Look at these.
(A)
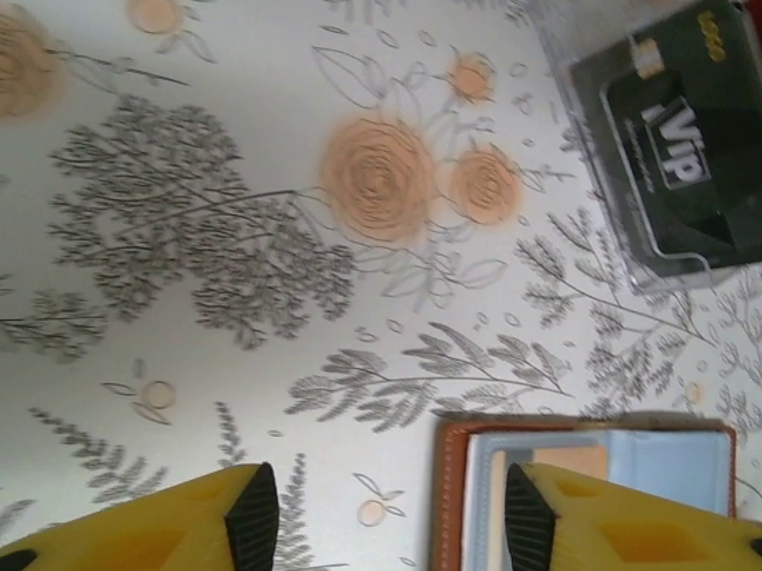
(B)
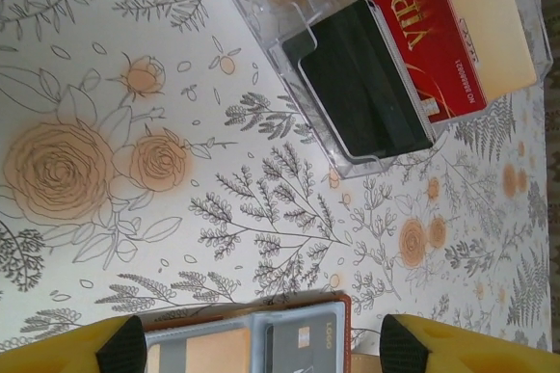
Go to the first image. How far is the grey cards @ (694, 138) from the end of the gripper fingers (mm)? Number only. 171
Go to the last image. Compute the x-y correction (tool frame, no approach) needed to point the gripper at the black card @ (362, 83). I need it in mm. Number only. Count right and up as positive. +57, +37
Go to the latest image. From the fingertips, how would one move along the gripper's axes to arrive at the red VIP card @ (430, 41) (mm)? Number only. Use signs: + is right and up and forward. +90, +59, +143
